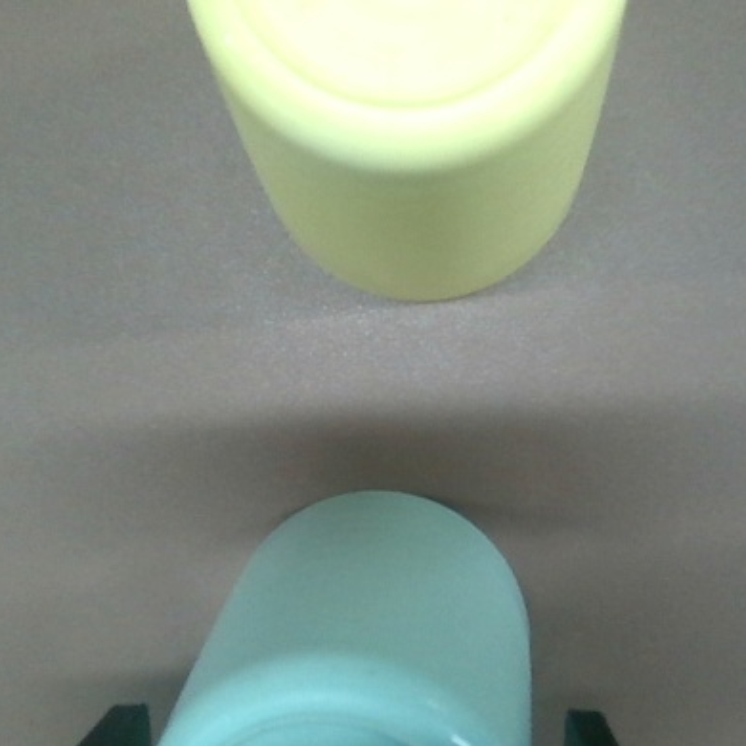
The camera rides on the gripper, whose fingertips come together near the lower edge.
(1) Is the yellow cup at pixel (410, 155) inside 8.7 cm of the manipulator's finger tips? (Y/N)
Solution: N
